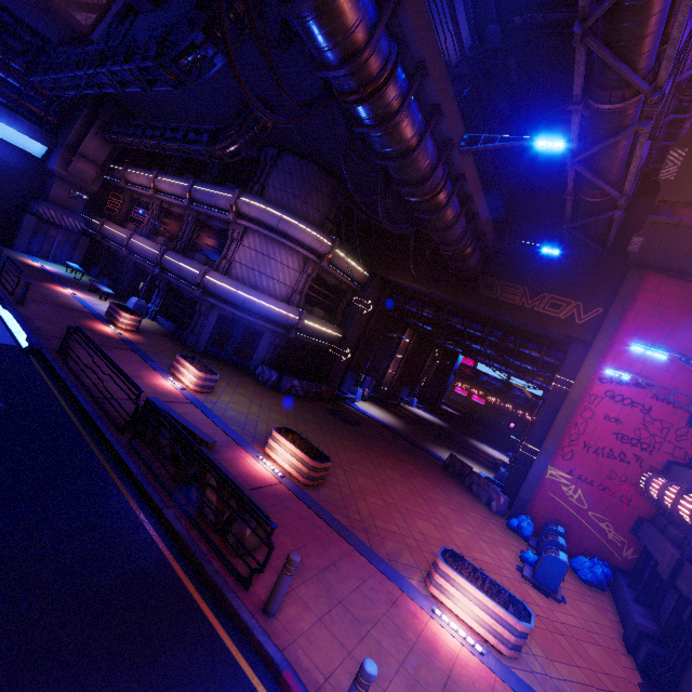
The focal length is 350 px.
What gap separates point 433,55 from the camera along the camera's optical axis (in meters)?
9.44

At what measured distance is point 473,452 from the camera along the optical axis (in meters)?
27.8

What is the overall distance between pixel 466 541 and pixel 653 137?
642 inches

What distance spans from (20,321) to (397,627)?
52.1 feet

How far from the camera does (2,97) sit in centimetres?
2375

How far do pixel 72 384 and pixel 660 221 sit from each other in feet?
64.1

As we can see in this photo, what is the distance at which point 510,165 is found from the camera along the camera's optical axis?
21375 millimetres

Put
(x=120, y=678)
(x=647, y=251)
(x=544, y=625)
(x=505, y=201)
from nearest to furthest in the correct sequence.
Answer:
(x=120, y=678) → (x=544, y=625) → (x=647, y=251) → (x=505, y=201)

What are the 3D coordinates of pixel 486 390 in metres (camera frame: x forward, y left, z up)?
(66.06, -26.73, -8.57)

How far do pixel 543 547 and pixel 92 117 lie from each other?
120 ft

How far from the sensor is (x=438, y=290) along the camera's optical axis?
21.4m

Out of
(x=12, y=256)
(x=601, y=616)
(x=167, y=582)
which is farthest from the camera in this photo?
(x=12, y=256)

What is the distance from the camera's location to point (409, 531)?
10.6 m

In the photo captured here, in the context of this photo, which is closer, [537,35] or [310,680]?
[310,680]

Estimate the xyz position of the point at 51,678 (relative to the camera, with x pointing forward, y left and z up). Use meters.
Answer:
(3.97, 3.38, -3.81)

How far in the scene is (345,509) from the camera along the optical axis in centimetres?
1019

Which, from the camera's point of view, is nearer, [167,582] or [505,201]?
[167,582]

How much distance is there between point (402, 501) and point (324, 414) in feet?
25.0

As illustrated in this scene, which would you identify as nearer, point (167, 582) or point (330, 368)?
point (167, 582)

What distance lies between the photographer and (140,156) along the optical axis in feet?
94.9

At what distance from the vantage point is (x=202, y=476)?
7.64m

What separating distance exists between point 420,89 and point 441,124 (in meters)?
1.43

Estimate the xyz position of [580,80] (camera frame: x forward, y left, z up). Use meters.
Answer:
(9.81, -6.64, 7.53)
